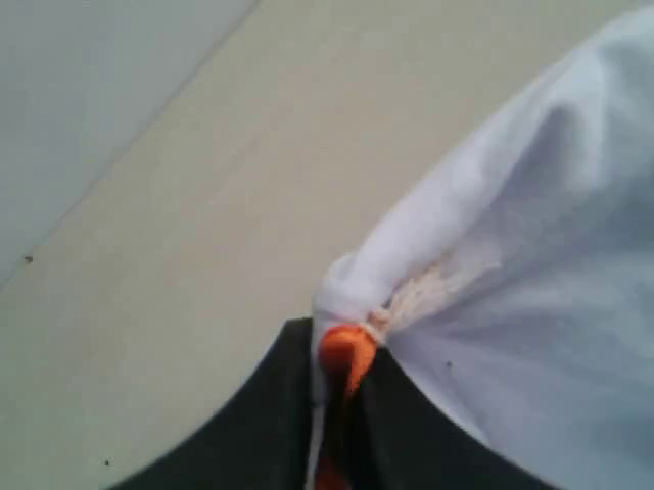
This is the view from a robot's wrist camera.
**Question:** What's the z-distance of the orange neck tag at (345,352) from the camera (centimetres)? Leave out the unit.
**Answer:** 9.2

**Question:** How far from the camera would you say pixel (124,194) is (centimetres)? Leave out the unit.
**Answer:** 38.7

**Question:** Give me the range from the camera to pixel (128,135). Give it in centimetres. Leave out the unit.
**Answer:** 40.0

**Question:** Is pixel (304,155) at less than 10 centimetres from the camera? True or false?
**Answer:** false

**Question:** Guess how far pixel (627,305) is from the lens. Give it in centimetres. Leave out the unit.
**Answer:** 17.5

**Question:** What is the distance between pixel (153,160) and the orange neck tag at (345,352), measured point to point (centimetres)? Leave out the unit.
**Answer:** 32.5

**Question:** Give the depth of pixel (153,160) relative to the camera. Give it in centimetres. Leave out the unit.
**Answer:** 38.1

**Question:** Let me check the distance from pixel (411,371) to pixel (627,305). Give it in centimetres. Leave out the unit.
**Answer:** 8.2

